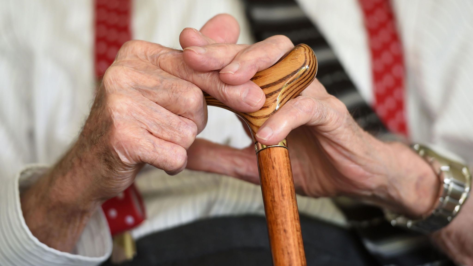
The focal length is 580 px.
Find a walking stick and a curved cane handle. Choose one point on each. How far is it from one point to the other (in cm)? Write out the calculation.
Walking stick: pixel (278, 154), depth ≈ 39.6 cm
Curved cane handle: pixel (278, 84), depth ≈ 41.0 cm
Gap in the image plane ≈ 4.9 cm
Depth gap = 41.0 - 39.6 = 1.4 cm
Total distance = √(gap in the image plane² + depth gap²) = √(4.9² + 1.4²) = 5.1 cm
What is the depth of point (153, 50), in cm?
43.7
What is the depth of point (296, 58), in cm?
41.3
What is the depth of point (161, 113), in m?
0.41
